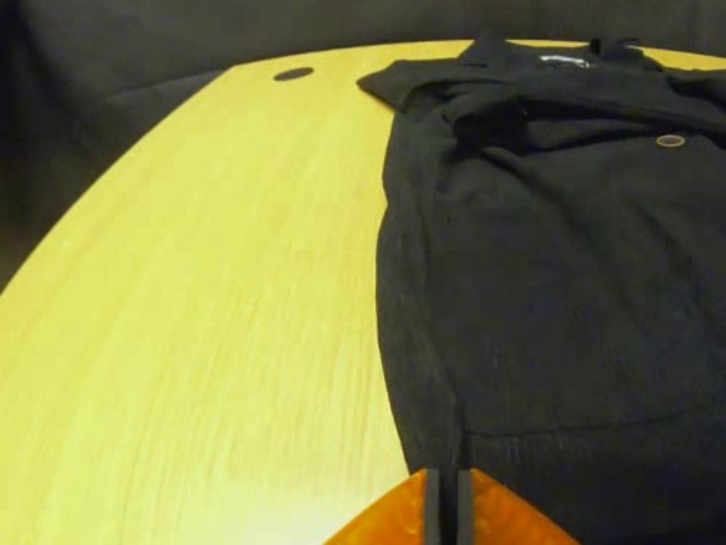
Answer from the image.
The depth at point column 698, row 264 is 17.3 cm.
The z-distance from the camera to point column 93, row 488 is 15.1 cm.
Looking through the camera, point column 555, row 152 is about 27.4 cm away.
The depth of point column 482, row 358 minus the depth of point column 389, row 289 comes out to -3.8 cm.
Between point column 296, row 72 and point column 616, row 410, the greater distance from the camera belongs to point column 296, row 72.
